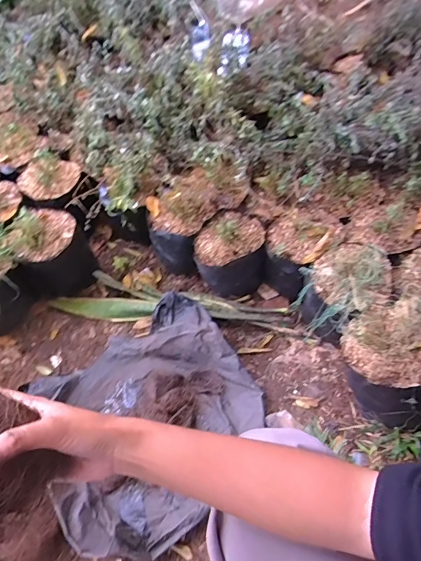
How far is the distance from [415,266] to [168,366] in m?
0.537

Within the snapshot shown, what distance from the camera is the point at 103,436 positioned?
1.005ft

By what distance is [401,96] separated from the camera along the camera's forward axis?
0.832m

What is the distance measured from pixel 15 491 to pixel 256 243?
0.652 meters

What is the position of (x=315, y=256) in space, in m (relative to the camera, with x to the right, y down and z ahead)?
(0.209, -0.048, 0.763)

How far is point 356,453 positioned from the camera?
68.4 centimetres

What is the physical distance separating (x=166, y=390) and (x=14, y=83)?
914 mm

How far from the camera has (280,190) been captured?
82.4cm

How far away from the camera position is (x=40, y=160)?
916 mm

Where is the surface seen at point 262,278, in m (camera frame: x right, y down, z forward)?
(0.118, -0.003, 0.877)

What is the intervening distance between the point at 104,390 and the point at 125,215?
0.401m

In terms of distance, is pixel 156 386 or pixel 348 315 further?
pixel 156 386

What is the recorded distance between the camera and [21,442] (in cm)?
26.7

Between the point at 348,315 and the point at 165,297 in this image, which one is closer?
the point at 348,315

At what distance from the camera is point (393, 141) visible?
796mm

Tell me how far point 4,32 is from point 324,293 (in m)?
1.121

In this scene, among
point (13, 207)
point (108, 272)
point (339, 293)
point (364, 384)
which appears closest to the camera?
point (364, 384)

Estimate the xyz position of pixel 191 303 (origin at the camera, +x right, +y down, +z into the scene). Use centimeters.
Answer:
(-4.4, 5.4, 88.9)

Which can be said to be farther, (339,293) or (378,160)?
(378,160)

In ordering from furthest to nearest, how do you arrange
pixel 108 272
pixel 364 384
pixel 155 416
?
1. pixel 108 272
2. pixel 155 416
3. pixel 364 384

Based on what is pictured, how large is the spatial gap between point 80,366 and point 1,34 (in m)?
0.963

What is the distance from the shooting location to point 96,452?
30.5cm

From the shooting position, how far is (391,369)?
608mm
